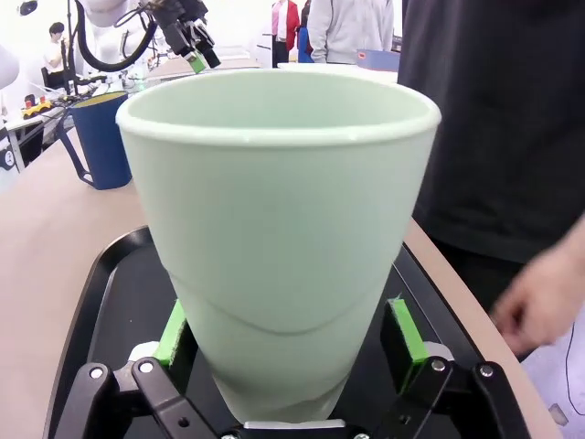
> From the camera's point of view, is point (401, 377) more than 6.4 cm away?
Yes.
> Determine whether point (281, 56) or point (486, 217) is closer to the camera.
Point (486, 217).
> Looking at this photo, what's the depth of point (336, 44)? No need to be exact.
165 cm.
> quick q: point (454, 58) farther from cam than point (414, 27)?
No.
